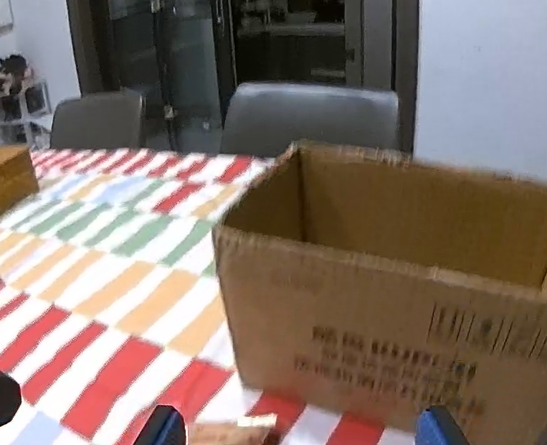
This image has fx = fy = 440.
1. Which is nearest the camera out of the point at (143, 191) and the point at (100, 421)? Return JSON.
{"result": "point at (100, 421)"}
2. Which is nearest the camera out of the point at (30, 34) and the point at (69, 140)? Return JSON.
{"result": "point at (69, 140)"}
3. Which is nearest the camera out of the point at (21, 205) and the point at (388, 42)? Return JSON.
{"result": "point at (21, 205)"}
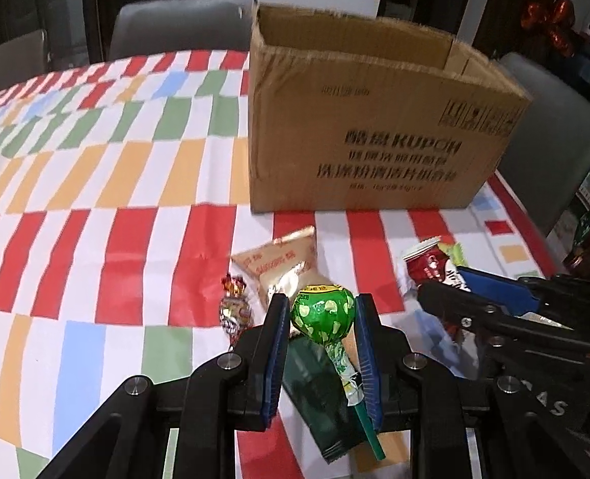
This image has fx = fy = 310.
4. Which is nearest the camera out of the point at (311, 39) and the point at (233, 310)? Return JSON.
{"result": "point at (233, 310)"}
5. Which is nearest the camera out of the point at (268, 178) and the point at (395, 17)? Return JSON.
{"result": "point at (268, 178)"}
